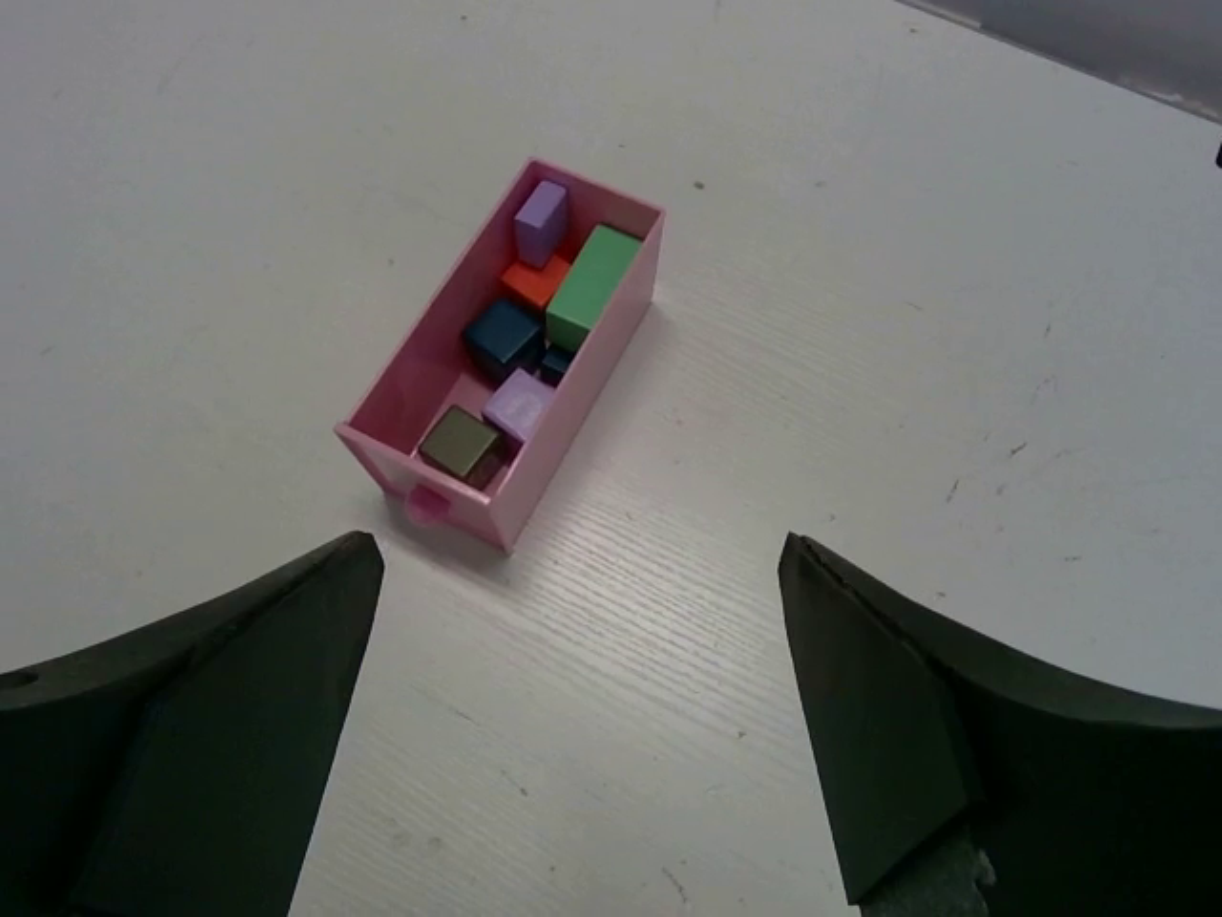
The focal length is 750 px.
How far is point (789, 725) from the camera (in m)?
0.335
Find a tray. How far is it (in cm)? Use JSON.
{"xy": [583, 411], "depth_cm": 37.5}
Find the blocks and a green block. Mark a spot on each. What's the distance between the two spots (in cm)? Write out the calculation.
Blocks: at (508, 341), depth: about 36.7 cm
Green block: at (596, 281), depth: about 36.3 cm
Difference across the image: about 5.1 cm
Depth difference = 36.7 - 36.3 = 0.4 cm
Straight-line distance = sqrt(difference across the image^2 + depth difference^2) = sqrt(5.1^2 + 0.4^2) = 5.1 cm
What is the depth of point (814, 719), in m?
0.129
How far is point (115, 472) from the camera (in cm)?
37.3
